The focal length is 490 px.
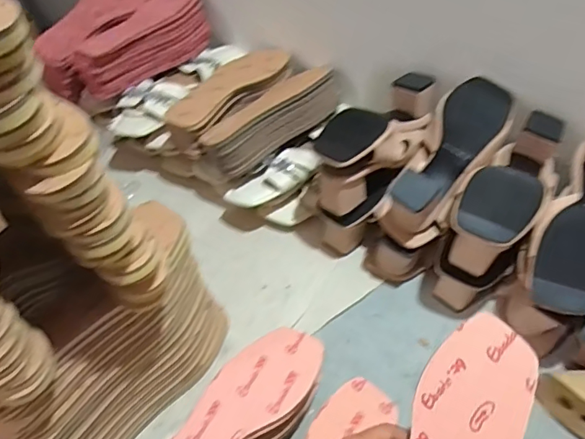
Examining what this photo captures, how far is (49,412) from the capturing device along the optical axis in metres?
0.444

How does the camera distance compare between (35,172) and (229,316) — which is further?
(229,316)

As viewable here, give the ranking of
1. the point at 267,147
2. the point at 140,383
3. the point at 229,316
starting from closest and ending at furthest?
the point at 140,383, the point at 229,316, the point at 267,147

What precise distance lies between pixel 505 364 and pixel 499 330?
27 mm

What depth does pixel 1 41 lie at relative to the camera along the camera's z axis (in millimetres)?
243

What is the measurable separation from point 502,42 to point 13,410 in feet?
2.735

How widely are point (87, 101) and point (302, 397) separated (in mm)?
667

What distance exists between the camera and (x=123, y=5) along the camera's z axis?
0.864 meters

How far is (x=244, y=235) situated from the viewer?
0.739 metres

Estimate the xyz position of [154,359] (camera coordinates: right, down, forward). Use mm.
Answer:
(-145, 148, 520)

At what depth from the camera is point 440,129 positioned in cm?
62.6

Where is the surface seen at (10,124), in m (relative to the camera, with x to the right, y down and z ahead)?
(-0.154, -0.052, 0.272)

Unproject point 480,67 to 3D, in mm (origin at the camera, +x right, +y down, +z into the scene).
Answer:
(313, -252, 808)

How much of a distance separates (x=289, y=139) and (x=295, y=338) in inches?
13.30

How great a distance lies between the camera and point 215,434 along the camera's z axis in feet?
1.558

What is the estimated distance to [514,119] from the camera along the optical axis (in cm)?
62.4

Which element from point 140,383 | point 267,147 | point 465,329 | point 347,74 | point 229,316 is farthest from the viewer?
point 347,74

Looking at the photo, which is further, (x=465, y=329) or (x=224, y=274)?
(x=224, y=274)

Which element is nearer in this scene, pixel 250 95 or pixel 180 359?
pixel 180 359

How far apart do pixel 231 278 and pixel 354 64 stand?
0.414 meters

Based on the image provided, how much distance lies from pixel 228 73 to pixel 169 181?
0.210m

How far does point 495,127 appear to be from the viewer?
0.611 m

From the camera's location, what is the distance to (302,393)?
19.73 inches
